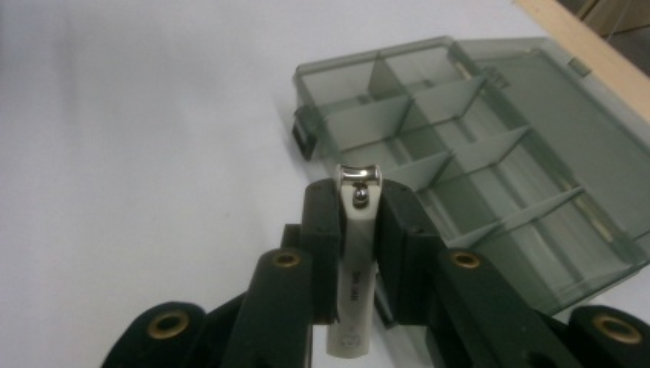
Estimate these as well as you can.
[request] Does point (287, 100) lie beyond 100 mm of the camera? Yes or no?
[reply] yes
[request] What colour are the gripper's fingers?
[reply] Black
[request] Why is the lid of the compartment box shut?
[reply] The lid isn't shut; the box is open, with its lid folded back.
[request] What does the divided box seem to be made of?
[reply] It seems to be made of see-through plastic.
[request] How far does the nail clipper seen at (354, 253) lie from the point of view of this shot? [millimetres]
[reply] 87
